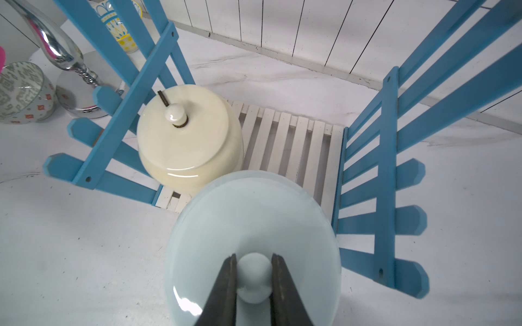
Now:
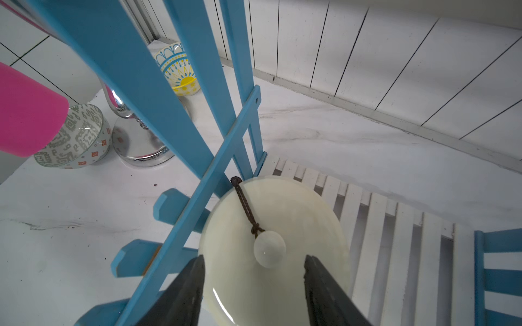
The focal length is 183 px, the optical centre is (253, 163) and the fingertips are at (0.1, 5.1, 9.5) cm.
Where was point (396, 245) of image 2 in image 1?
[294, 146]
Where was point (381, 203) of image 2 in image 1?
[287, 119]
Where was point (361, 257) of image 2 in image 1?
[270, 157]
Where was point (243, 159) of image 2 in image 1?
[171, 82]
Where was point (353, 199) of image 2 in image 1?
[267, 119]
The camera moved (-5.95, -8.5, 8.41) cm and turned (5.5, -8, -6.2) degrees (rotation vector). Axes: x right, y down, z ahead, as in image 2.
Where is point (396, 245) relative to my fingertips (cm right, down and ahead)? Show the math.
In image 1: (294, 146)
Lens distortion: small, but non-square pixels can throw off triangulation
Depth by eye ≈ 22.6 cm
Right of the camera ≈ 17.7 cm
Down from the camera ≈ 9.6 cm
Offset = (right, down, depth) - fingertips = (17.7, 9.6, 22.6) - (0.1, 5.1, 9.5) = (17.6, 4.5, 13.1) cm
Would closing now pinch that exact spot? no
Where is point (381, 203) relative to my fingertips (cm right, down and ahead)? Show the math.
In image 1: (287, 119)
Lens distortion: small
Corrected for the turn = (287, 119) rotated by (-5.5, 8, 6.2) degrees = (317, 141)
Disparity in x = 317 - 381 = -64 px
Pixels from centre = 317 - 253 = 64 px
Depth = (focal length × move right - pixels from centre × move ahead) / disparity = (183 × (-5.95) - 64 × 8.41) / (-64) = (-1088.85 - 538.24) / (-64) = -1627.09 / (-64) = 25.4 cm
Right of the camera ≈ 17.8 cm
Down from the camera ≈ 5.3 cm
Offset = (right, down, depth) - fingertips = (17.8, 5.3, 25.4) - (0.1, 5.1, 9.5) = (17.7, 0.2, 15.9) cm
Would closing now pinch that exact spot? no
